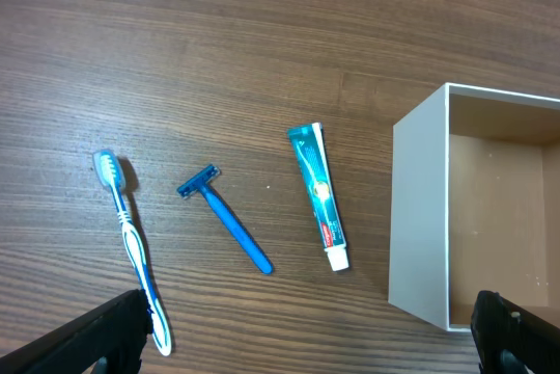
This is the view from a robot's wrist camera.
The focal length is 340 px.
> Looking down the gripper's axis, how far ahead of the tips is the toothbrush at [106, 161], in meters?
0.196 meters more.
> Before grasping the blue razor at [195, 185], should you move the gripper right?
No
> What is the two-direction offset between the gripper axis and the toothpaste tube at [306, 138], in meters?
Move 0.006 meters to the left and 0.031 meters down.
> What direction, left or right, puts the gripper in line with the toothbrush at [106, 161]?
Should be left.
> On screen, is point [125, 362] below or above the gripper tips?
In the shot, point [125, 362] is below the gripper tips.
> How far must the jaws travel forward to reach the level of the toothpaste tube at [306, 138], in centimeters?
About 25.0 centimeters.
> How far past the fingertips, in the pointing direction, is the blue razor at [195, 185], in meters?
0.206 meters from the fingertips.
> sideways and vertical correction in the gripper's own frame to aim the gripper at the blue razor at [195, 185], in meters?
To center the blue razor at [195, 185] on the tool axis, the gripper moves 0.107 meters to the left and 0.061 meters down.
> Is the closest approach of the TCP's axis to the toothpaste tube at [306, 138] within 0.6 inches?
No
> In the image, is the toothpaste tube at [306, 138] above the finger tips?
Yes.
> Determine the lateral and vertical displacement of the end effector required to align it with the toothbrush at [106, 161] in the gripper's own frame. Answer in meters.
In the gripper frame, pointing the fingers straight at the toothbrush at [106, 161] calls for a shift of 0.176 meters to the left and 0.033 meters down.
